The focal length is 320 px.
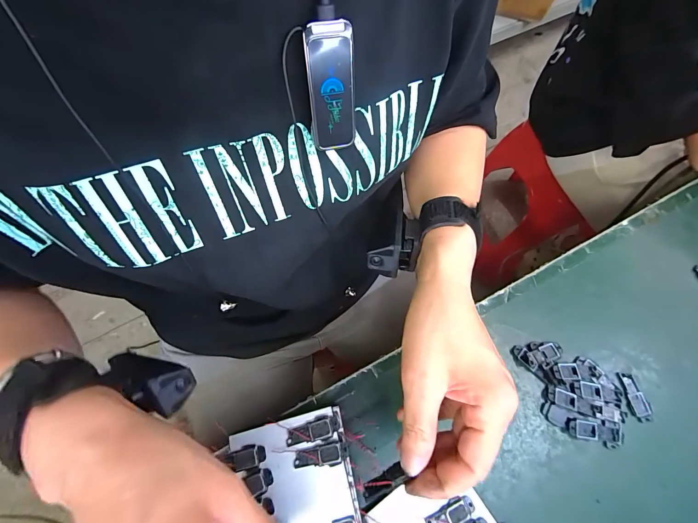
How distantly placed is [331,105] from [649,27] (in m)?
0.463

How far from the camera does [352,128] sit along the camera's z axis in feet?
0.655

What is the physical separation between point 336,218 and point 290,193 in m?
0.043

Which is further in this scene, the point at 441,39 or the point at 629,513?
the point at 629,513

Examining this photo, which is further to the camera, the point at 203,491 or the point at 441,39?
the point at 441,39

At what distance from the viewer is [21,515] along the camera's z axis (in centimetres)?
81.4

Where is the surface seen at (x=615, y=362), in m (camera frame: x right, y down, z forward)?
(0.240, 0.091, 0.290)

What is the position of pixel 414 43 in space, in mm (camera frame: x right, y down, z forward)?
(41, -138, 203)

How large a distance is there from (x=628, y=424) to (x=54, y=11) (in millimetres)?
441

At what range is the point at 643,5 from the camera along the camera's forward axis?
39.9 cm

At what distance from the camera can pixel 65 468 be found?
16.2cm

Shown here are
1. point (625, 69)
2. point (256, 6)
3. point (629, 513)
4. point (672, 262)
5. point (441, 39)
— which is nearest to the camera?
point (256, 6)

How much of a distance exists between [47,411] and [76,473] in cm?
3.8

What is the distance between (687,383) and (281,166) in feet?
1.289

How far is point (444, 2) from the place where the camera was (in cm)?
19.5

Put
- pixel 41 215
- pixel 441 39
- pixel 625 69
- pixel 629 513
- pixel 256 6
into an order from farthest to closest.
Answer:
pixel 625 69 → pixel 629 513 → pixel 441 39 → pixel 41 215 → pixel 256 6

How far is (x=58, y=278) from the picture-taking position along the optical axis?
0.743 feet

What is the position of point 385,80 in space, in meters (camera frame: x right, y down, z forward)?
(0.023, -0.115, 0.204)

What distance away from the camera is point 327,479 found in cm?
29.2

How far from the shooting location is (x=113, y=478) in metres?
0.156

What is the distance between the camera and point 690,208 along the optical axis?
34.6 centimetres

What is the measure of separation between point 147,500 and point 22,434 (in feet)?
0.273

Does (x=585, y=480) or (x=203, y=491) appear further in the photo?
(x=585, y=480)
